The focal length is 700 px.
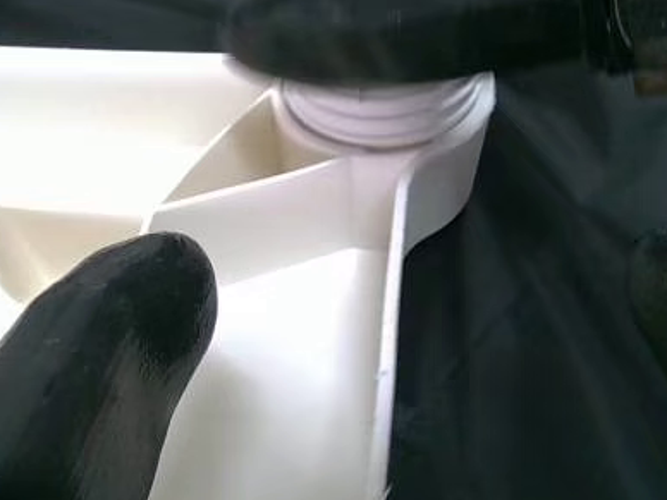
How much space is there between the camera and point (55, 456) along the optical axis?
0.197 feet

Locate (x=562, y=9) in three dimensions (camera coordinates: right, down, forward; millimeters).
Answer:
(40, -42, 118)

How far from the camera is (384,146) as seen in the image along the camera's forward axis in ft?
0.613

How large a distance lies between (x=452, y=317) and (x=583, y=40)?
0.111m

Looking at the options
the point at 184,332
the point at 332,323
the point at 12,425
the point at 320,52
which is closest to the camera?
the point at 12,425

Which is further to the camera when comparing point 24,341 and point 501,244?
point 501,244

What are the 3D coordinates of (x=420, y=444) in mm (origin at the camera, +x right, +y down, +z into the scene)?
(24, 52, 191)

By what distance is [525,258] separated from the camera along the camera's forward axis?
23.1cm

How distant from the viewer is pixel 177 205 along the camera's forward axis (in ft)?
0.492

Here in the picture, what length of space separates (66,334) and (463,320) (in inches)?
6.40

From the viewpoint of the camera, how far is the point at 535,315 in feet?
0.712

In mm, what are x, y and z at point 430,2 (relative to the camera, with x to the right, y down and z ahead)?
(17, -44, 122)

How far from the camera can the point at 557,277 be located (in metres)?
0.226

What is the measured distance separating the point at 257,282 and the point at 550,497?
0.097 meters

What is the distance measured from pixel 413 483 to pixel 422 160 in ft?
0.280

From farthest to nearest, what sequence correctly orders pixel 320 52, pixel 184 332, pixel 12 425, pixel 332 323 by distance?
pixel 332 323 > pixel 320 52 > pixel 184 332 > pixel 12 425

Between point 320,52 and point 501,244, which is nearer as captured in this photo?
point 320,52

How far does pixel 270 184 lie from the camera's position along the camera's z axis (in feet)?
0.595

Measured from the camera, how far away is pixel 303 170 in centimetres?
18.9

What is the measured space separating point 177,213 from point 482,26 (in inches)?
2.86

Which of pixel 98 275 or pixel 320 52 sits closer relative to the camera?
pixel 98 275

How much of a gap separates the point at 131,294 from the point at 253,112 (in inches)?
5.17

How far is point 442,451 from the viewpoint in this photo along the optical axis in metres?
0.190
